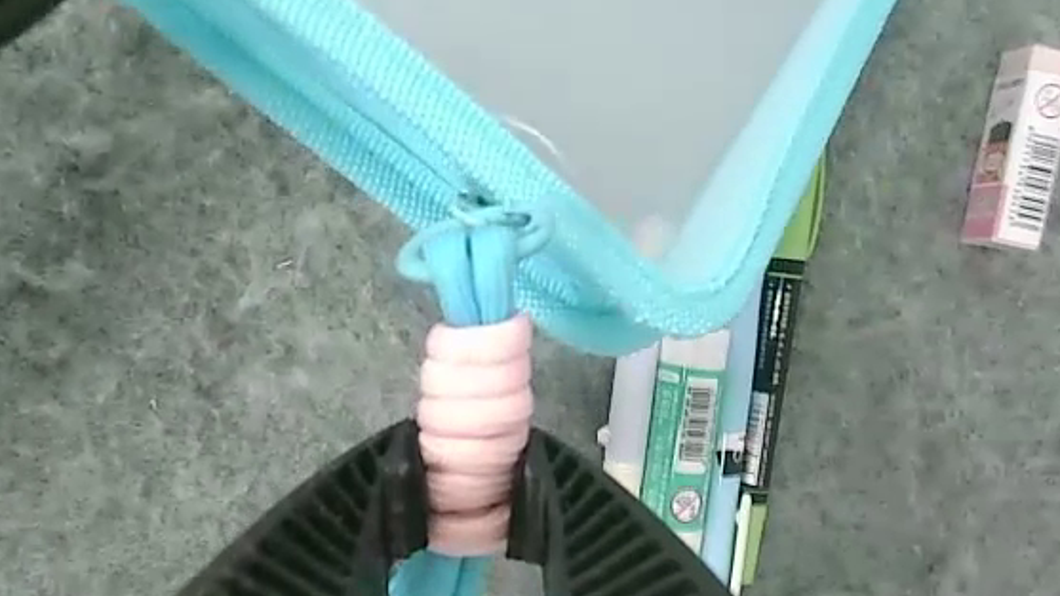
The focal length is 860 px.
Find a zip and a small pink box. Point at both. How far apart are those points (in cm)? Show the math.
Zip: at (472, 221), depth ≈ 12.0 cm
Small pink box: at (1015, 149), depth ≈ 26.4 cm
Offset across the image ≈ 16.2 cm
Depth offset = 26.4 − 12.0 = 14.4 cm
Total distance = √(offset across the image² + depth offset²) = √(16.2² + 14.4²) = 21.7 cm
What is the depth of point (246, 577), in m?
0.095
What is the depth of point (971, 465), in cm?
27.8
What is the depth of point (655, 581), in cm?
9.9
